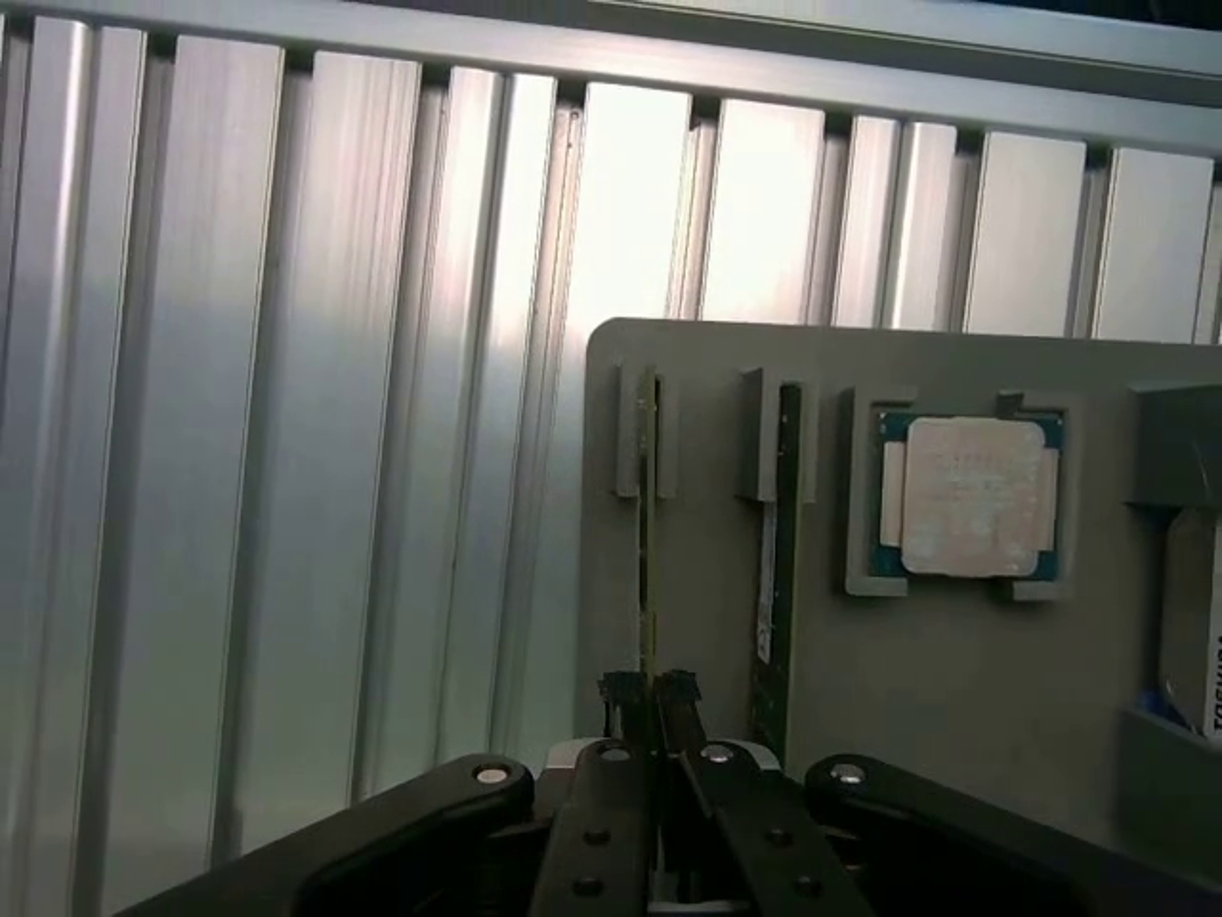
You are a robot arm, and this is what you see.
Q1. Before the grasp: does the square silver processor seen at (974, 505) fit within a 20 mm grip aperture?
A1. no

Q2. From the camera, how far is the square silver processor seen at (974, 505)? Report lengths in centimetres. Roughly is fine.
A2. 20 cm

